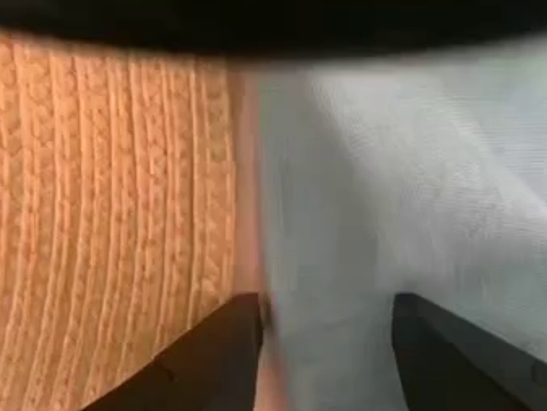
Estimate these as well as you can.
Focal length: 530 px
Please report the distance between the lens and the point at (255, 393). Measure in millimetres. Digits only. 100
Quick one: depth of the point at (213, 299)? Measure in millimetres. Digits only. 96
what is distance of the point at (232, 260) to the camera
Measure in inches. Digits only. 3.8
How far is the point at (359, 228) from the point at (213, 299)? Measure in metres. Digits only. 0.031
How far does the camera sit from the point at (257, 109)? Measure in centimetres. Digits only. 9.8
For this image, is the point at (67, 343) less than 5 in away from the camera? Yep.
